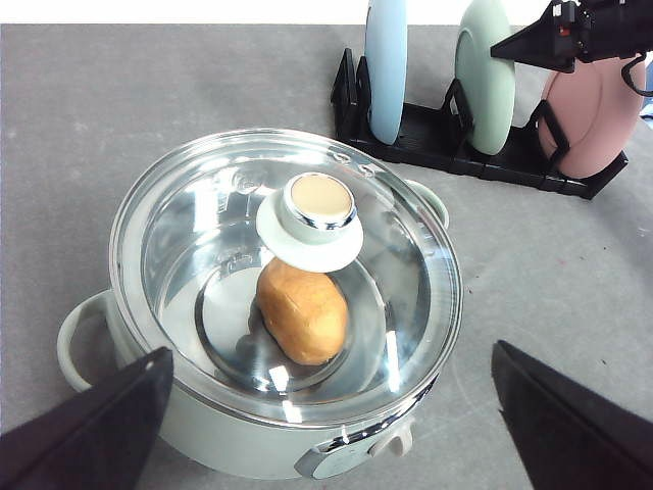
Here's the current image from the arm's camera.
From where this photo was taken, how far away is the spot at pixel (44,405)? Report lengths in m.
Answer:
0.353 m
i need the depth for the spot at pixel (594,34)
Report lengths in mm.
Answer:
472 mm
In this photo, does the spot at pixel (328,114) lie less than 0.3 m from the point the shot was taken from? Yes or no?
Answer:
No
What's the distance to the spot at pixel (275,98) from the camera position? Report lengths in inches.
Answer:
25.9 in
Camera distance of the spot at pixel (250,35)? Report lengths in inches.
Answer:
29.1 in
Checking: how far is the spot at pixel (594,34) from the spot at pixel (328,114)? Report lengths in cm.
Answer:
33.9 cm
